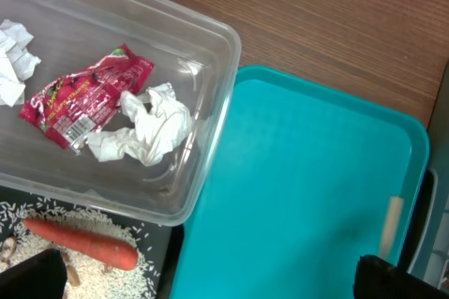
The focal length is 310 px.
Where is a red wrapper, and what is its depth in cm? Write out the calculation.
Position in the image: (73, 107)
Edges: (45, 134), (130, 50)
Span in pixels = sqrt((130 - 45)^2 + (134 - 50)^2) = 120 px
Real span: about 12.3 cm
Depth = focal length * real span / span in pixels = 310 * 12.3 / 120 = 31.8 cm
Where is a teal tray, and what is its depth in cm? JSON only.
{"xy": [323, 153], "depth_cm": 40.1}
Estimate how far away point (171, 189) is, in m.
0.365
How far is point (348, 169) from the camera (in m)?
0.408
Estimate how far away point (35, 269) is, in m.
0.080
